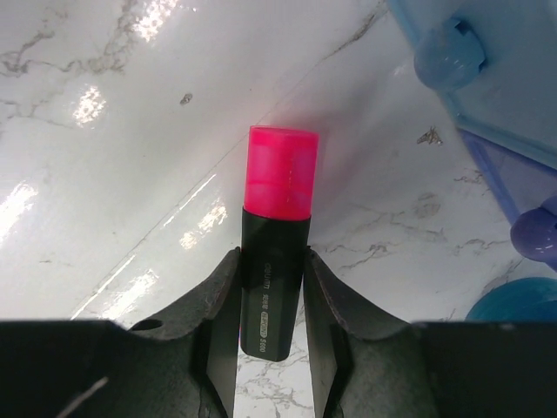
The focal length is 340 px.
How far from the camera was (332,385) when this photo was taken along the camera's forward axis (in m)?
0.063

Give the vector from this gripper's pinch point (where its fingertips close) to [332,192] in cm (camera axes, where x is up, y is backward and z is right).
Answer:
(2.9, -0.5, 2.7)

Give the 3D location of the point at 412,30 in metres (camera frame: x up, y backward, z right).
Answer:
(0.065, -0.123, 0.050)

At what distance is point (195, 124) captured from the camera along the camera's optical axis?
0.464ft

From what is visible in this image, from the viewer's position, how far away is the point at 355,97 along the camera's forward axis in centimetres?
13.7

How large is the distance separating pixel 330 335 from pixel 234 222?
103 millimetres

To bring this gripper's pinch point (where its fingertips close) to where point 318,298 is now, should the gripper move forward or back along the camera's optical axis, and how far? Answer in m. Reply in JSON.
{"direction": "back", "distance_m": 0.058}

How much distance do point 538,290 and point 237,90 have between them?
0.562ft

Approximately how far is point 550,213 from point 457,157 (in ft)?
0.143

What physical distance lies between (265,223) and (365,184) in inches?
2.05

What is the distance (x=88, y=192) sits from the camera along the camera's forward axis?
0.505 ft

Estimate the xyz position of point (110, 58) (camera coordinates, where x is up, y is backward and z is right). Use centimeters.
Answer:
(5.8, -13.1, -6.5)

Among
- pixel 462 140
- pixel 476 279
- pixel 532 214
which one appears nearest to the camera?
pixel 532 214

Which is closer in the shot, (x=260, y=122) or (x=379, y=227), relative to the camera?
(x=260, y=122)

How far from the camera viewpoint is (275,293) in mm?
140

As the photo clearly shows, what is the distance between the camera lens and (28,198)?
155 mm

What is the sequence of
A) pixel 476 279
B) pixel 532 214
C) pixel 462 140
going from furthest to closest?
pixel 476 279 → pixel 462 140 → pixel 532 214

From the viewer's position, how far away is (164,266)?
0.560ft

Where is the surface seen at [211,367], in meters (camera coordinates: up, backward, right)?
(-0.031, -0.067, -0.013)

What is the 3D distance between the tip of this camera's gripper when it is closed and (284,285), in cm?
1.5

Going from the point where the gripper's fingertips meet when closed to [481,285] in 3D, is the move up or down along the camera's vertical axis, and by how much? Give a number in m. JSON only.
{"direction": "down", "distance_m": 0.019}

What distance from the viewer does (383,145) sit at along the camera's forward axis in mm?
145

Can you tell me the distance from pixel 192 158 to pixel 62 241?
80mm

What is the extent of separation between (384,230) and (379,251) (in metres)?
0.012

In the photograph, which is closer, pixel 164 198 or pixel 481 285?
pixel 164 198

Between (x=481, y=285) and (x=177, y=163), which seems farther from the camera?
(x=481, y=285)

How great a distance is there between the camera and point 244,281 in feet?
0.469
